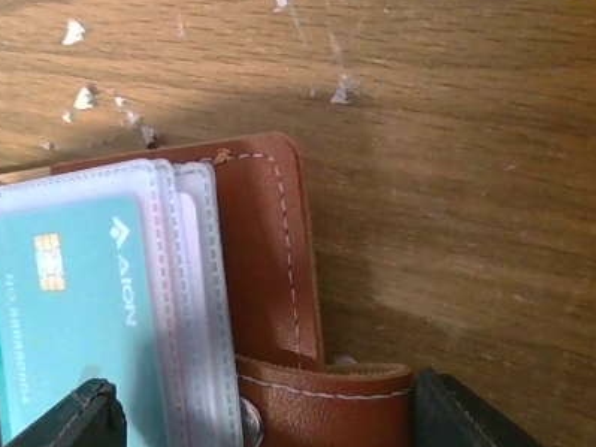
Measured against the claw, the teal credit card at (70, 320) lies left.
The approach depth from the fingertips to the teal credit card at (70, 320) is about 0.7 inches.
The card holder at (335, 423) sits 0.4 inches from the gripper's fingertips.
